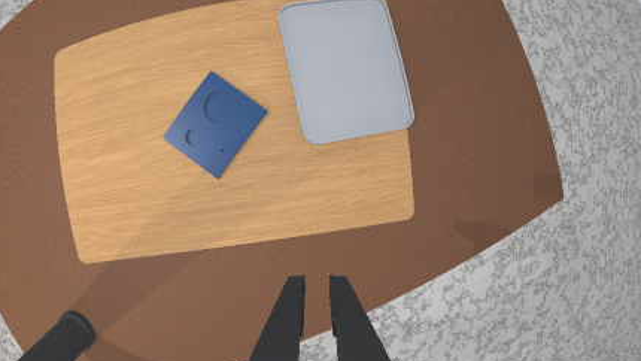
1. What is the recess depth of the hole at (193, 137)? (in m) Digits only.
0.008
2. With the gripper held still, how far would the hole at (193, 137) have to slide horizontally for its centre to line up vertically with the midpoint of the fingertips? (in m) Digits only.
0.181
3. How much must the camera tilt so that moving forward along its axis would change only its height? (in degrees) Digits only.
9
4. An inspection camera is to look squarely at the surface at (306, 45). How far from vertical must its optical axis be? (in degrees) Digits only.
0
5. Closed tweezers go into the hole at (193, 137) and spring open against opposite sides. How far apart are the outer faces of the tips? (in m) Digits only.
0.027
